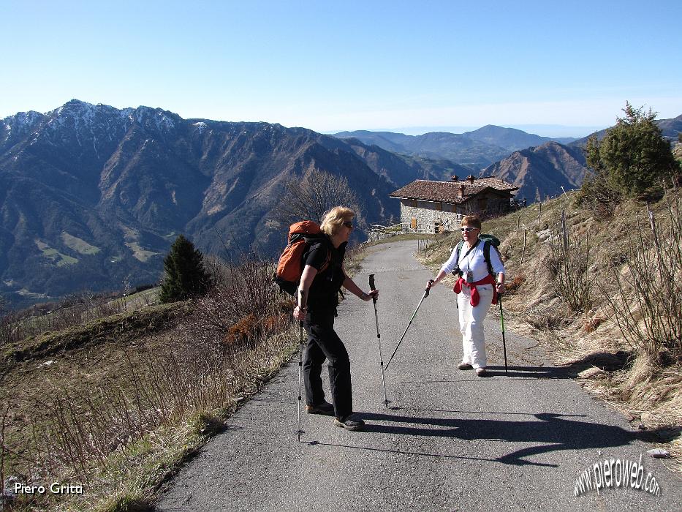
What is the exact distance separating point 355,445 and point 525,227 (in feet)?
51.3

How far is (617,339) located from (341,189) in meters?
43.2

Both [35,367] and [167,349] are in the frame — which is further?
[35,367]

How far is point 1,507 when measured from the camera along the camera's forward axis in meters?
3.94

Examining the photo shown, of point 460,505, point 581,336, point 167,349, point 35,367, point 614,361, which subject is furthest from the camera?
point 35,367

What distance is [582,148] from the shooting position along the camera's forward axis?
16.1m

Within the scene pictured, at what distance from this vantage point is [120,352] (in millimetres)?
14656

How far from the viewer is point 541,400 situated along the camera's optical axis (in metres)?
4.93

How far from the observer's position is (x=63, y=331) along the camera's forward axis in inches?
695

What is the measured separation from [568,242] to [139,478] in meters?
9.52

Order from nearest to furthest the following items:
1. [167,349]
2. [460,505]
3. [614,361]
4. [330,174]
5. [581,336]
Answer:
[460,505]
[614,361]
[581,336]
[167,349]
[330,174]

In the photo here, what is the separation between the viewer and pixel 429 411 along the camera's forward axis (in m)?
4.82

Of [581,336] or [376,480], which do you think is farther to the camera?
[581,336]

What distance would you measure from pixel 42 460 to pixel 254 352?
3124 millimetres

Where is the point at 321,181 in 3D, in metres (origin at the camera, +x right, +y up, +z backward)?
(-1.87, 7.38, -46.75)

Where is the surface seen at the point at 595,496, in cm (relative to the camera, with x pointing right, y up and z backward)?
(176, -166, -329)

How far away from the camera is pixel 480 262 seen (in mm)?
5648

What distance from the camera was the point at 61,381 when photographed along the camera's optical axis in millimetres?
12625

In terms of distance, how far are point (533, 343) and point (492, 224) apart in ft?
74.7

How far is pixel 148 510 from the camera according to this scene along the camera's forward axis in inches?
135

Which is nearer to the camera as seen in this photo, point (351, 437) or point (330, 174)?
point (351, 437)

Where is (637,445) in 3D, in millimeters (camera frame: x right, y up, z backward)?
(2409, -1534, -3850)

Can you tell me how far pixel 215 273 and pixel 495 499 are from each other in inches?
872
